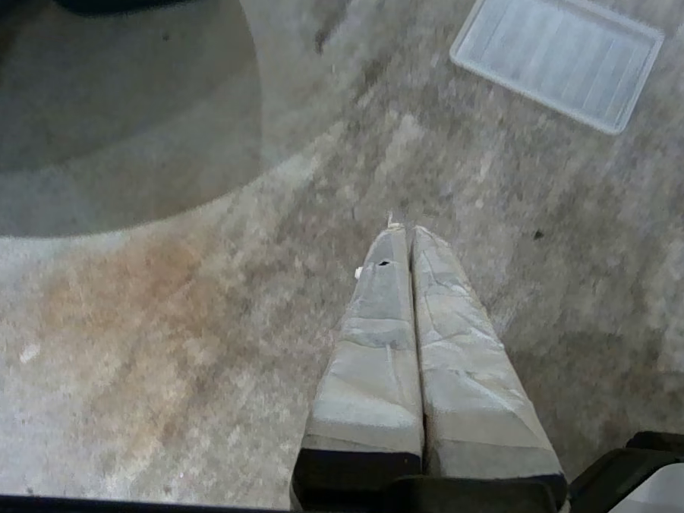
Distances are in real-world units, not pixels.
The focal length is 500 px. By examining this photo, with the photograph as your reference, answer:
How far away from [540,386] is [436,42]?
1.660ft

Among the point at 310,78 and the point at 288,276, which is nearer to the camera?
the point at 288,276

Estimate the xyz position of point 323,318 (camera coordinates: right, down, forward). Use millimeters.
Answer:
(-23, 81, 637)

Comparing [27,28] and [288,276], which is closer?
[288,276]

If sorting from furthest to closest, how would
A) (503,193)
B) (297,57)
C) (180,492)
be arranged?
(297,57) → (503,193) → (180,492)

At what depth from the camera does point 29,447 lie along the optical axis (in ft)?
2.034

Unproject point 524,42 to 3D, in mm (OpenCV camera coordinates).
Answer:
(269, -316, 716)

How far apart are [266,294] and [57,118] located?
15.93 inches

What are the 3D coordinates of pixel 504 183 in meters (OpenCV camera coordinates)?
(0.224, -0.101, 0.668)

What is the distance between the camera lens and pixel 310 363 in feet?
2.047

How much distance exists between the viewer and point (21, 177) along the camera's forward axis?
70.6cm

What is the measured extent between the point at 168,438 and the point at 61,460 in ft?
0.444

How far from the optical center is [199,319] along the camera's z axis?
25.35 inches

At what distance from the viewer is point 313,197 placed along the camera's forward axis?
675 millimetres

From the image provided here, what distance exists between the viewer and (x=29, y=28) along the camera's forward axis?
0.759 metres

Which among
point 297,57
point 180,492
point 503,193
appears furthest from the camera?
point 297,57

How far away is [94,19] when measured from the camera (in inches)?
29.79

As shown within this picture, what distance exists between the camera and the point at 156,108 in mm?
718

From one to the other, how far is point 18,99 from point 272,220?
0.421 m

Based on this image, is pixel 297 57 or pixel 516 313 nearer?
pixel 516 313

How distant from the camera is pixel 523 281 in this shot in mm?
636

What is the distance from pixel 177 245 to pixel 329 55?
1.147 feet

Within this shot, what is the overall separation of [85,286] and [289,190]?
300mm
